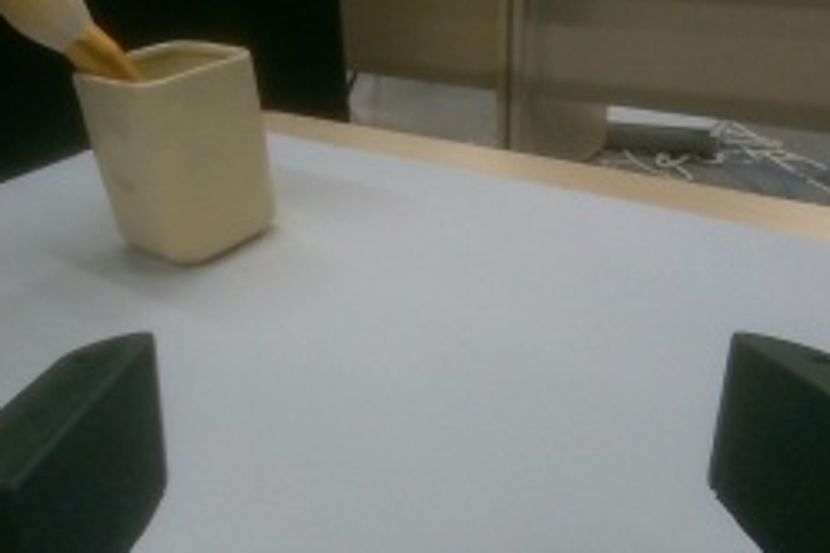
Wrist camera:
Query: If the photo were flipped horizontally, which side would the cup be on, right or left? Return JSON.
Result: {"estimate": "right"}
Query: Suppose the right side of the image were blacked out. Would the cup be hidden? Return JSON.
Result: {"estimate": "no"}
